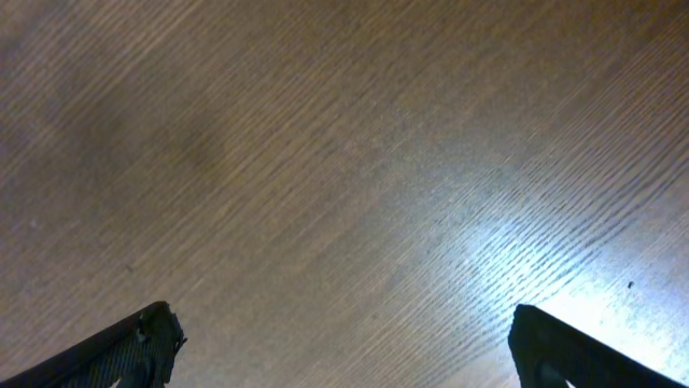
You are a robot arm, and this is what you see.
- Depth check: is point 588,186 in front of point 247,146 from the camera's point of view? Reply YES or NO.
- NO
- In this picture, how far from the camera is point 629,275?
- 23.0 centimetres
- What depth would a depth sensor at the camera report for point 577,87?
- 20.9 centimetres
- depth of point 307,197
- 19.6 centimetres
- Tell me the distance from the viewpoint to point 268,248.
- 19.7 centimetres
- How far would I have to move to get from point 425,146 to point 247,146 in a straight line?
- 10.0 centimetres
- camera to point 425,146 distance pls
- 20.1 centimetres
